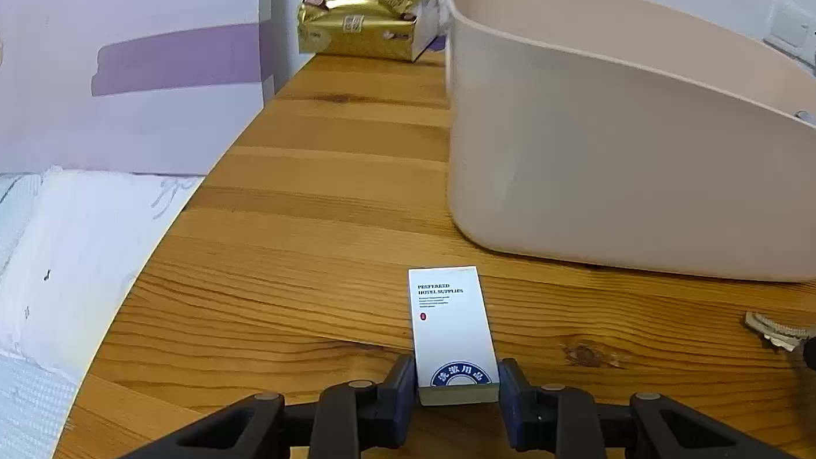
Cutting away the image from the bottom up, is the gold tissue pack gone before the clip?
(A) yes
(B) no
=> (B) no
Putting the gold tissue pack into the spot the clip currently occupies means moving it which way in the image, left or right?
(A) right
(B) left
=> (A) right
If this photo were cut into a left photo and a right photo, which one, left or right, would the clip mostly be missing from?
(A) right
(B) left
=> (B) left
